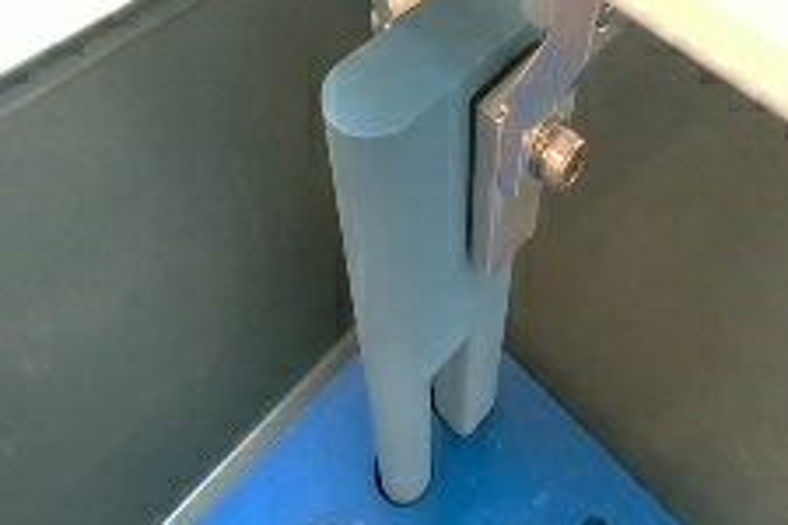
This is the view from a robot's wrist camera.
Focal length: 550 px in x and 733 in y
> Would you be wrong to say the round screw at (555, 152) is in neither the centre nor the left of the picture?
No
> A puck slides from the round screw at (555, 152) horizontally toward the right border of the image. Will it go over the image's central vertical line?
No
